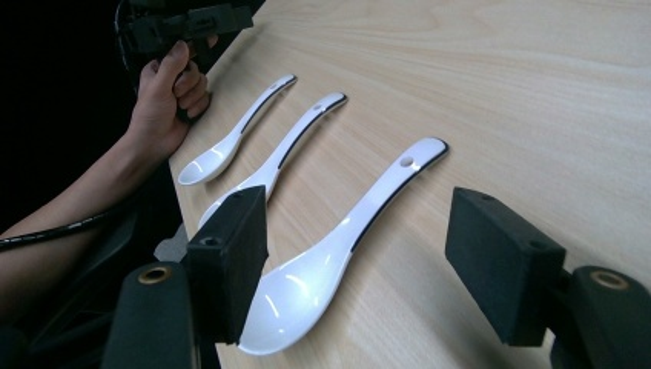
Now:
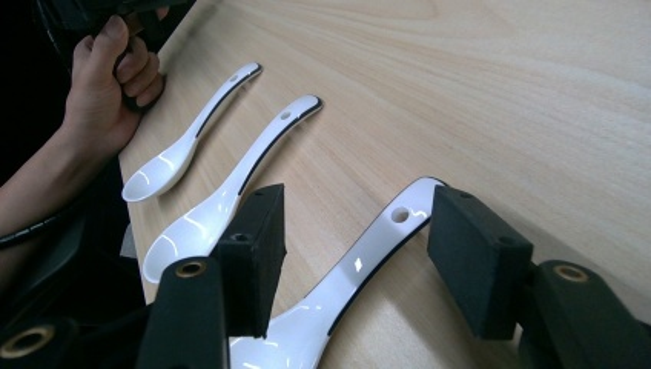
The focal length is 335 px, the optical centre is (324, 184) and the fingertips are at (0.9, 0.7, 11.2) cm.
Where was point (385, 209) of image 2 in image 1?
[395, 161]
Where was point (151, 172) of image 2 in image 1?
[203, 162]
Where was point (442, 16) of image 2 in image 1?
[442, 26]
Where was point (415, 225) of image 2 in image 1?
[418, 167]
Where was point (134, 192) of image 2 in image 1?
[188, 178]
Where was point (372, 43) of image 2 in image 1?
[386, 51]
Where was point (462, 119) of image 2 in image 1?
[457, 96]
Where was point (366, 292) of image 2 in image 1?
[379, 226]
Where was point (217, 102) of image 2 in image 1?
[259, 105]
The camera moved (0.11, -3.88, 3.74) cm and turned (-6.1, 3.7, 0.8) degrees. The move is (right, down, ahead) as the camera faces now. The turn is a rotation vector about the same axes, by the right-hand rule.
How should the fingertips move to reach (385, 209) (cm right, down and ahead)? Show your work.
Same point in image 1: (395, 161)
Lens distortion: small
Without the rotation = (395, 161) rotated by (6.1, -3.7, -0.8) degrees = (373, 124)
Parallax in y = 124 − 209 = -85 px
Pixels from centre = 124 − 184 = -60 px
Depth = (focal length × move down − pixels from centre × move ahead) / parallax = (335 × (-3.88) − (-60) × 3.74) / (-85) = (-1299.8 − (-224.4)) / (-85) = -1075.4 / (-85) = 12.7 cm
Right of the camera = (x − centre x) × depth / focal length = (385 − 324) × 12.7 / 335 = 2.3 cm
Down from the camera = (y − centre y) × depth / focal length = (209 − 184) × 12.7 / 335 = 0.9 cm
Offset = (right, down, depth) − fingertips = (2.3, 0.9, 12.7) − (0.9, 0.7, 11.2) = (1.4, 0.2, 1.5) cm
Would the fingertips close on that exact spot? maybe
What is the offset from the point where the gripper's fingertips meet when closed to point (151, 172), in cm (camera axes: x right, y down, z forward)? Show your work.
Same point in image 1: (203, 162)
Lens distortion: small
Without the rotation = (203, 162) rotated by (6.1, -3.7, -0.8) degrees = (176, 127)
Parallax in y = 127 − 172 = -45 px
Pixels from centre = 127 − 184 = -57 px
Depth = (focal length × move down − pixels from centre × move ahead) / parallax = (335 × (-3.88) − (-57) × 3.74) / (-45) = (-1299.8 − (-213.18)) / (-45) = -1086.62 / (-45) = 24.1 cm
Right of the camera = (x − centre x) × depth / focal length = (151 − 324) × 24.1 / 335 = -12.4 cm
Down from the camera = (y − centre y) × depth / focal length = (172 − 184) × 24.1 / 335 = -0.9 cm
Offset = (right, down, depth) − fingertips = (-12.4, -0.9, 24.1) − (0.9, 0.7, 11.2) = (-13.3, -1.6, 12.9) cm
Would the fingertips close on that exact spot? no
